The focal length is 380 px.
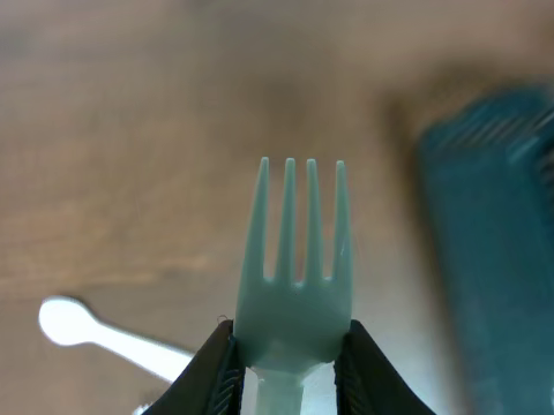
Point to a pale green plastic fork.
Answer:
(294, 311)

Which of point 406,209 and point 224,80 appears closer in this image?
point 406,209

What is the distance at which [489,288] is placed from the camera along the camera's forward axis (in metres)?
0.298

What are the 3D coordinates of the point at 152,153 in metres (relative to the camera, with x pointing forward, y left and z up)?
(0.351, 0.116, 0.050)

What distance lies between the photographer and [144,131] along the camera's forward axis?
1.166 feet

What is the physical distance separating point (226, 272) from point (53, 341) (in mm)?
169

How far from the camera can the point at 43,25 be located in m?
0.384

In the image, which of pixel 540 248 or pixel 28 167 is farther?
pixel 28 167

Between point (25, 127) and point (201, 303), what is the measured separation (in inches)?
9.74

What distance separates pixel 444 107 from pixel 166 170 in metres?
0.256

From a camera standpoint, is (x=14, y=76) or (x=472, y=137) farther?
(x=14, y=76)

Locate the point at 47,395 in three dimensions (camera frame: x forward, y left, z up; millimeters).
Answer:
(329, 201, -166)

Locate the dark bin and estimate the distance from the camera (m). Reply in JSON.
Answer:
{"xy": [514, 242], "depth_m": 0.301}

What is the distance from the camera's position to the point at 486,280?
0.981 feet

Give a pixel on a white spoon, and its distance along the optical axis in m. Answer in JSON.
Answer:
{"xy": [97, 333], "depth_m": 0.330}

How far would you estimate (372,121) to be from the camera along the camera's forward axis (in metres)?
0.333

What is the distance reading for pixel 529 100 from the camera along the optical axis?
0.319 metres

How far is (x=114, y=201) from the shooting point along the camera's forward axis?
34.9 centimetres

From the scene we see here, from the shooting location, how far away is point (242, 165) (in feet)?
1.116

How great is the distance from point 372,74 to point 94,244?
298 millimetres
